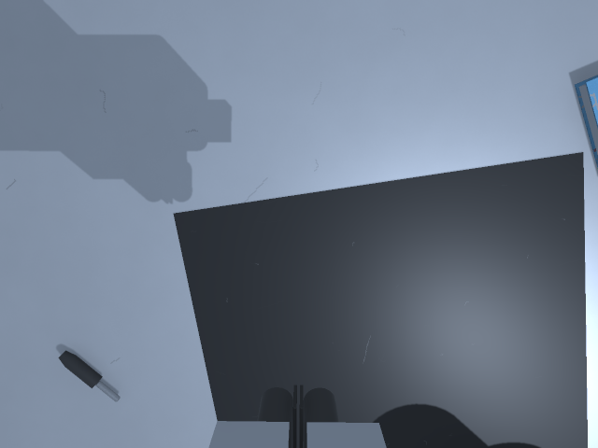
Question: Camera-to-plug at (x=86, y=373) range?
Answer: 10.7in

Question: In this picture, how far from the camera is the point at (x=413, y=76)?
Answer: 9.6in

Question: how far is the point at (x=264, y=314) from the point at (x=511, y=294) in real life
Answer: 6.2in

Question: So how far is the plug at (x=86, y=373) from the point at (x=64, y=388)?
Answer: 1.0in

